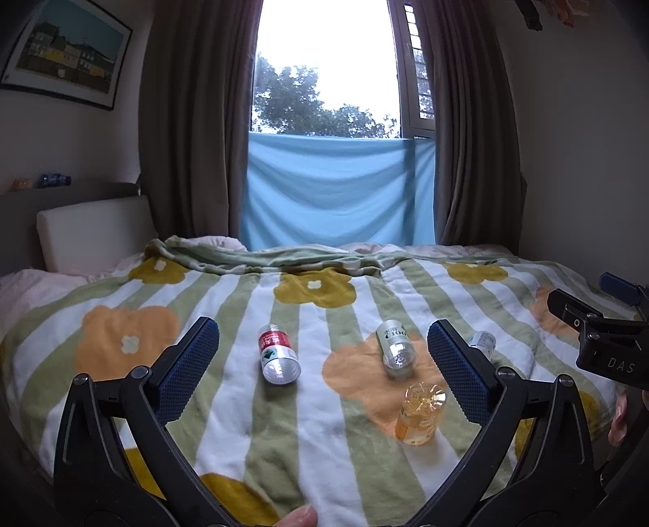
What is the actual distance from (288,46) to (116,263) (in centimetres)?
142.0

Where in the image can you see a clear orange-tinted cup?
(420,414)

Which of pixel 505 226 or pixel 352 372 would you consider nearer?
pixel 352 372

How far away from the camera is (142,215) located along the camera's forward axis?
0.947m

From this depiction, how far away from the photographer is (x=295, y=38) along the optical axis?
3.541ft

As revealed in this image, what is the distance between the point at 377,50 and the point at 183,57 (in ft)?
3.658

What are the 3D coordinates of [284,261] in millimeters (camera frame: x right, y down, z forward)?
(-139, 44, 873)

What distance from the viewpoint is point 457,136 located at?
42.77 inches

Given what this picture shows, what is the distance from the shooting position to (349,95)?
121.8cm

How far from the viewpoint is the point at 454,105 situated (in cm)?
104.8

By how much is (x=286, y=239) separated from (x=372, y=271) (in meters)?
0.636

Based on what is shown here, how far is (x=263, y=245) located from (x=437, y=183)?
39.59 inches

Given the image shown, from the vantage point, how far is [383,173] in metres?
1.305

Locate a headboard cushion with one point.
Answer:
(93, 233)

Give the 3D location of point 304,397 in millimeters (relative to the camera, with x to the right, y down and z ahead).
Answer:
(-33, 239, 352)

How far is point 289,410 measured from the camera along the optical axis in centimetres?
32.0

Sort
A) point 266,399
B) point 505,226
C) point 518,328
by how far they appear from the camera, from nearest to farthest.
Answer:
point 266,399 < point 518,328 < point 505,226

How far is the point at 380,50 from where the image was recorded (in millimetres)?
1147

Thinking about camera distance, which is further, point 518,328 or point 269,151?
point 269,151
